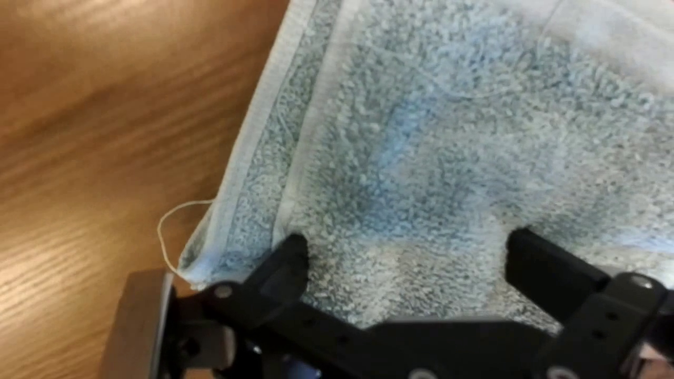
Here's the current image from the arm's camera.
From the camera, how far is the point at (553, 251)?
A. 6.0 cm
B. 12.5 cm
B
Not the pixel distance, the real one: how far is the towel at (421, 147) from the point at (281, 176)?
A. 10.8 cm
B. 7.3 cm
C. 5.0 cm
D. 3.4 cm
C
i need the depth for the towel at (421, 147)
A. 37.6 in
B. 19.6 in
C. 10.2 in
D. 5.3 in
D
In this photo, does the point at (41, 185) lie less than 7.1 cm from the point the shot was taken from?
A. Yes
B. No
B
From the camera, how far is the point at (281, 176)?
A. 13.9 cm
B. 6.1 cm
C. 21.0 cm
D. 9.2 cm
A
